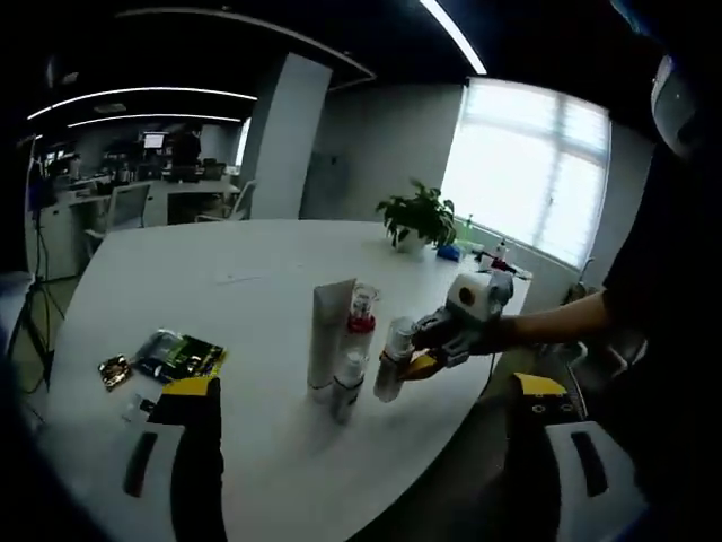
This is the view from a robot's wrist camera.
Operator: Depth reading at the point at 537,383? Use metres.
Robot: Maybe 0.08m.
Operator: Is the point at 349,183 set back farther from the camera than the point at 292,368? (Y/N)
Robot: Y
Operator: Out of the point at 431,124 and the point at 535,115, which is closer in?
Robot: The point at 535,115 is closer.
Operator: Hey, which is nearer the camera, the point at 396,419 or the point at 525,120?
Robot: That would be the point at 396,419.
